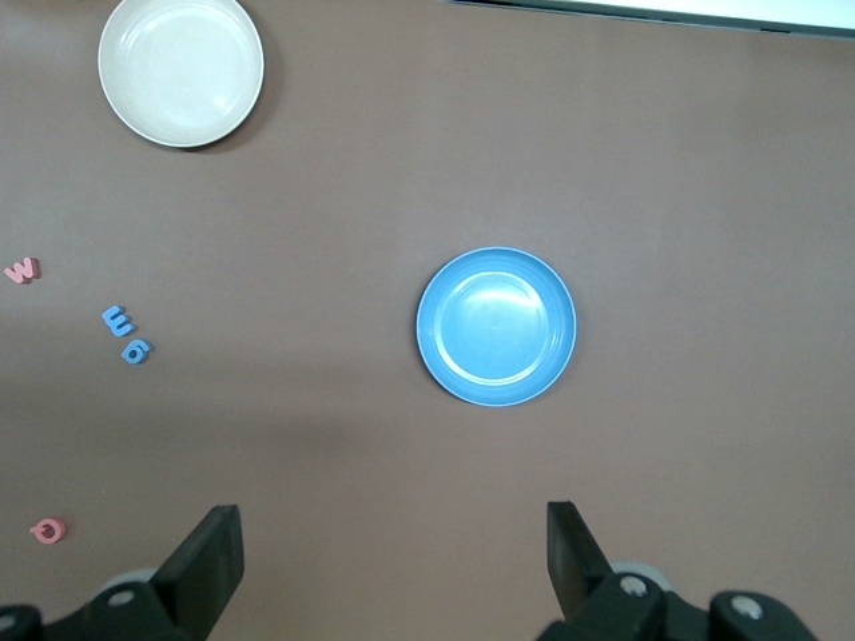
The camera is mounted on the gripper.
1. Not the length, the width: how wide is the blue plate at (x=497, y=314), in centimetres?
Approximately 19.6 cm.
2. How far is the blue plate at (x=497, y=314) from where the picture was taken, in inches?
Approximately 25.9 in.
